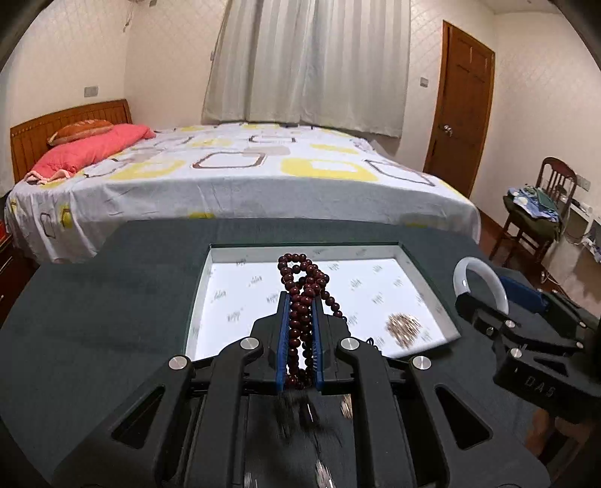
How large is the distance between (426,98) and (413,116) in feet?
0.82

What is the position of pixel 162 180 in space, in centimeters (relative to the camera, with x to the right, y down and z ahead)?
(-35.5, -16.0, 50.5)

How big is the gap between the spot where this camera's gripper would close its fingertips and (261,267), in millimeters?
232

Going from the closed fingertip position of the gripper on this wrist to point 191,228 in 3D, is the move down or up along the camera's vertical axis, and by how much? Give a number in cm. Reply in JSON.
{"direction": "up", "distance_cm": 6.6}

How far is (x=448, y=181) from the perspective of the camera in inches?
81.19

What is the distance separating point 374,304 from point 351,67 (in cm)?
183.7

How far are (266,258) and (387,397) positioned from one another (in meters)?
0.32

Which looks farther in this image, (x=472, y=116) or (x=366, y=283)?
(x=472, y=116)

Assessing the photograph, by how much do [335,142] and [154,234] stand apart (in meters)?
1.01

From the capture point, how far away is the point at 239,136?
108.4 cm

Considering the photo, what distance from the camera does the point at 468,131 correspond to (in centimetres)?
173.6

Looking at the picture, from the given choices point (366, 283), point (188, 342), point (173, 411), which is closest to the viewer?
point (173, 411)

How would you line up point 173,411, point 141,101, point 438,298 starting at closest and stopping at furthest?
1. point 173,411
2. point 438,298
3. point 141,101

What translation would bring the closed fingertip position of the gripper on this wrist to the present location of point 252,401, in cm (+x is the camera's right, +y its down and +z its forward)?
(-4.6, 11.9, 5.2)

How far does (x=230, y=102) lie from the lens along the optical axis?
1523mm

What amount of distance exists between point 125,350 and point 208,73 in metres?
2.01

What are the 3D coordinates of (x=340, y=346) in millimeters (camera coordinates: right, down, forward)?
(13, 35, 71)

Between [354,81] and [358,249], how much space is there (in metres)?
1.70

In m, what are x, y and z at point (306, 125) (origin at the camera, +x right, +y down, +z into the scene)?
(0.044, -0.937, 1.691)

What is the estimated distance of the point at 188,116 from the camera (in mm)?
1588

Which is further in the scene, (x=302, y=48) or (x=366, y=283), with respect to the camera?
(x=302, y=48)

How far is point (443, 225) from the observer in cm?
59.4

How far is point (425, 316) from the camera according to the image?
0.945 feet

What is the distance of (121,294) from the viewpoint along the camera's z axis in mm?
263

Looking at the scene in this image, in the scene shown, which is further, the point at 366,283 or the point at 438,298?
the point at 366,283

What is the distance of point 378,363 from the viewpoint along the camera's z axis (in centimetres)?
6.2

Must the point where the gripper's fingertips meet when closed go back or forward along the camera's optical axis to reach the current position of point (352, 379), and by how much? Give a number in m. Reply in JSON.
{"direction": "back", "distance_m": 0.070}
